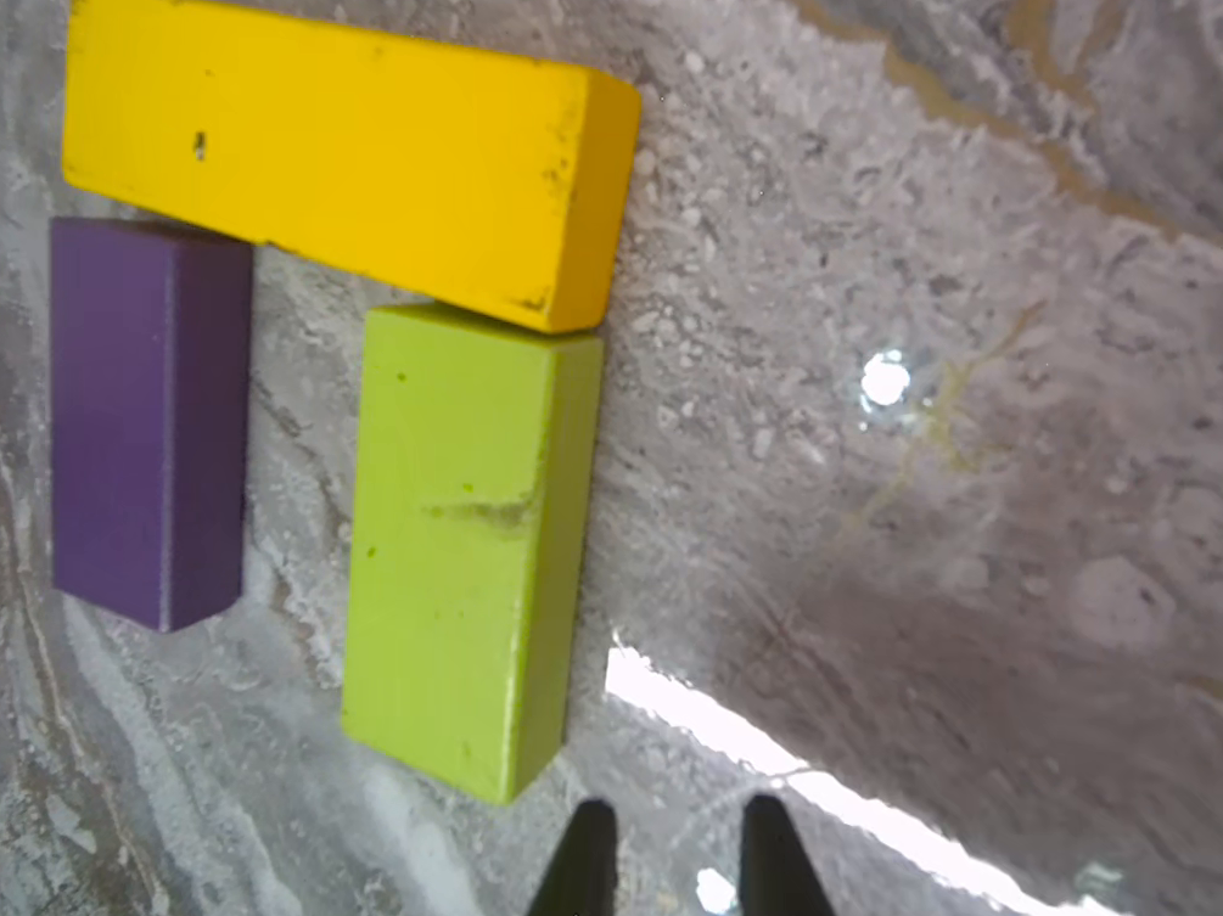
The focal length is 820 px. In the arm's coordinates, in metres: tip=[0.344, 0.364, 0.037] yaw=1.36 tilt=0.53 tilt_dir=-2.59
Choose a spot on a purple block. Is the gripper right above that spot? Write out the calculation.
Purple block: at (149, 425)
Going straight down, the gripper lands at: (731, 756)
Gap right in the picture ≈ -0.091 m
Gap up in the picture ≈ 0.040 m
Picture right, in the arm's axes = (cos(yaw), sin(yaw)) = (cos(1.36), sin(1.36)) = (0.209, 0.978)
Picture up, in the arm's axes = (-sin(yaw), cos(yaw)) = (-0.978, 0.209)
Move = gap right × picture right + gap up × picture up = -0.091 × (0.209, 0.978) + 0.040 × (-0.978, 0.209) = (-0.058, -0.081) m
Goal = tip + move = (0.344, 0.364) + (-0.058, -0.081) = (0.286, 0.283) m
Length of the move = √((-0.058)² + (-0.081)²) = 0.100 m
Lined up (within 0.02 m)? 0.100 ≥ 0.02, so no
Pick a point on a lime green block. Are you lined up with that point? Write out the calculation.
Lime green block: at (466, 550)
Going straight down, the gripper lands at: (731, 756)
Gap right in the picture ≈ -0.032 m
Gap up in the picture ≈ 0.028 m
Picture right, in the arm's axes = (cos(yaw), sin(yaw)) = (cos(1.36), sin(1.36)) = (0.209, 0.978)
Picture up, in the arm's axes = (-sin(yaw), cos(yaw)) = (-0.978, 0.209)
Move = gap right × picture right + gap up × picture up = -0.032 × (0.209, 0.978) + 0.028 × (-0.978, 0.209) = (-0.034, -0.025) m
Goal = tip + move = (0.344, 0.364) + (-0.034, -0.025) = (0.310, 0.339) m
Length of the move = √((-0.034)² + (-0.025)²) = 0.042 m
Lined up (within 0.02 m)? 0.042 ≥ 0.02, so no
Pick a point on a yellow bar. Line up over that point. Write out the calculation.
Yellow bar: at (346, 151)
Going straight down, the gripper lands at: (731, 756)
Gap right in the picture ≈ -0.048 m
Gap up in the picture ≈ 0.077 m
Picture right, in the arm's axes = (cos(yaw), sin(yaw)) = (cos(1.36), sin(1.36)) = (0.209, 0.978)
Picture up, in the arm's axes = (-sin(yaw), cos(yaw)) = (-0.978, 0.209)
Move = gap right × picture right + gap up × picture up = -0.048 × (0.209, 0.978) + 0.077 × (-0.978, 0.209) = (-0.085, -0.031) m
Goal = tip + move = (0.344, 0.364) + (-0.085, -0.031) = (0.259, 0.333) m
Length of the move = √((-0.085)² + (-0.031)²) = 0.090 m
Already lined up (within 0.02 m)? 0.090 ≥ 0.02, so no
